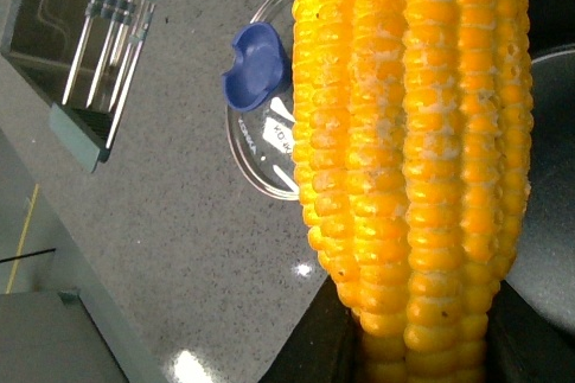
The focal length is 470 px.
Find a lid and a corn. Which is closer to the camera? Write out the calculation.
Lid: at (260, 139), depth: about 37.5 cm
Corn: at (413, 103), depth: about 7.5 cm
Comparison: 7.5 < 37.5
Answer: corn
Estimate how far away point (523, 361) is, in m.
0.07
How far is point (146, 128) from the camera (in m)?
0.51
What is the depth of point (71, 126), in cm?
62.1
